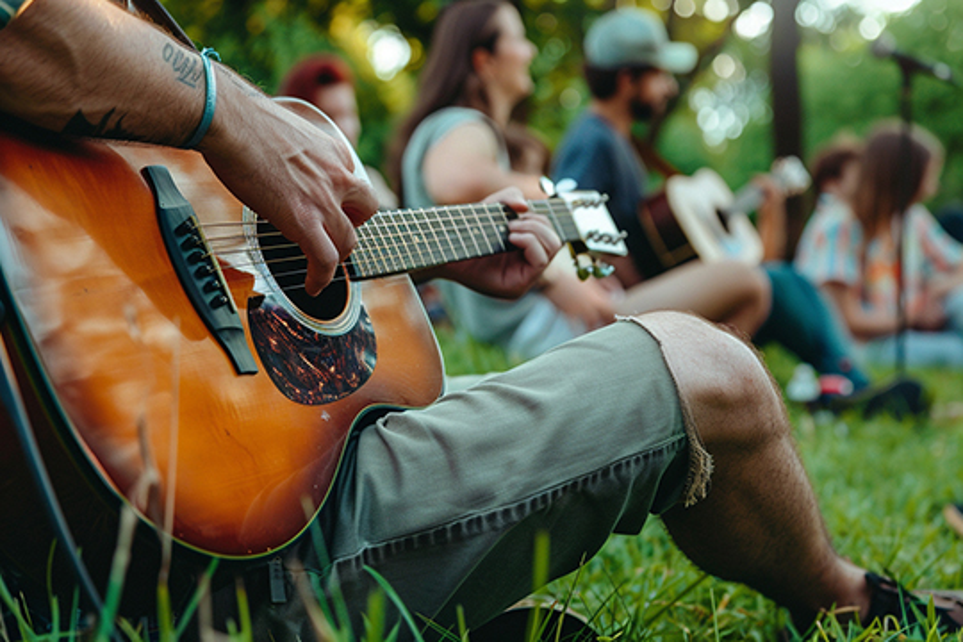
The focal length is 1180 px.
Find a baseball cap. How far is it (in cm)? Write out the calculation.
Position in the image: (635, 43)
Edge pixels: (585, 34), (698, 56)
Size in pixels = sqrt((698 - 585)^2 + (56 - 34)^2) = 115 px
Real size ≈ 29.2 cm
Distance = focal length * real size / size in pixels = 1180 * 29.2 / 115 = 299.6 cm
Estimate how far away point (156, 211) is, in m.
1.47
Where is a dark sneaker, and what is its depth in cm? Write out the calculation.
Position in the image: (885, 400)
Edge pixels: (821, 403), (928, 398)
Size in pixels = sqrt((928 - 821)^2 + (403 - 398)^2) = 107 px
Real size ≈ 25.8 cm
Distance = focal length * real size / size in pixels = 1180 * 25.8 / 107 = 284.5 cm
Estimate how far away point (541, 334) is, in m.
2.70
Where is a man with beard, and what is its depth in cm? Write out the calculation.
Position in the image: (621, 175)
Edge pixels: (585, 36), (867, 411)
Size in pixels = sqrt((867 - 585)^2 + (411 - 36)^2) = 469 px
Real size ≈ 119.4 cm
Distance = focal length * real size / size in pixels = 1180 * 119.4 / 469 = 300.4 cm
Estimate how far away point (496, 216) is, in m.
1.78
